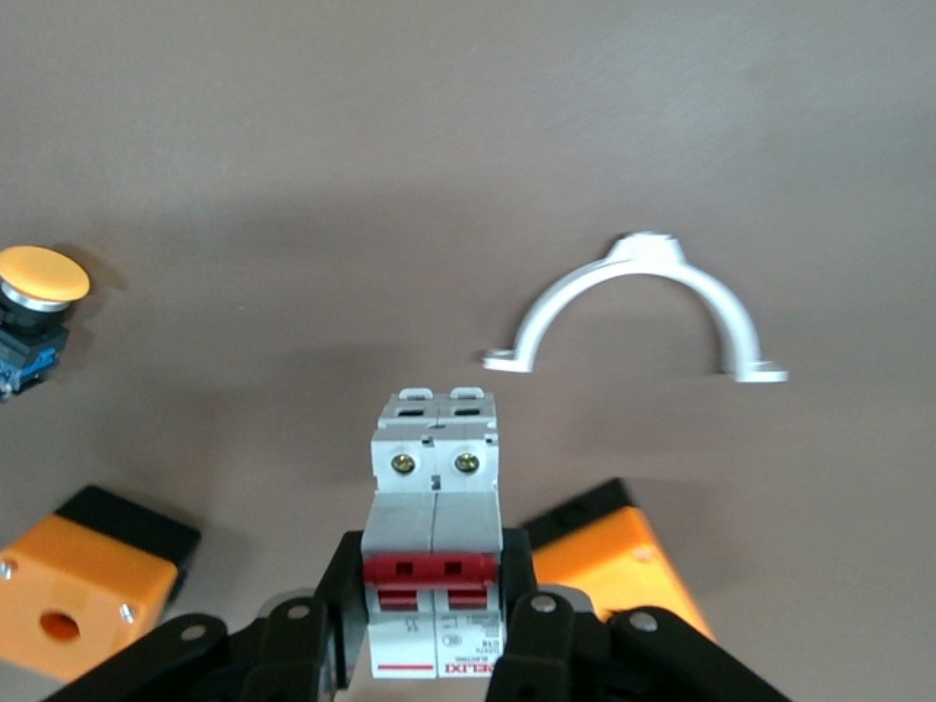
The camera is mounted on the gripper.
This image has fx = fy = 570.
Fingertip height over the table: 158 mm
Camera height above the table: 293 mm
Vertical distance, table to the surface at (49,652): 63 mm
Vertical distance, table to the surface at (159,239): 0 mm
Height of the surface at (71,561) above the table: 53 mm
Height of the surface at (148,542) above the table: 22 mm
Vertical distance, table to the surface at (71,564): 54 mm
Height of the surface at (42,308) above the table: 22 mm
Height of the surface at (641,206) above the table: 0 mm
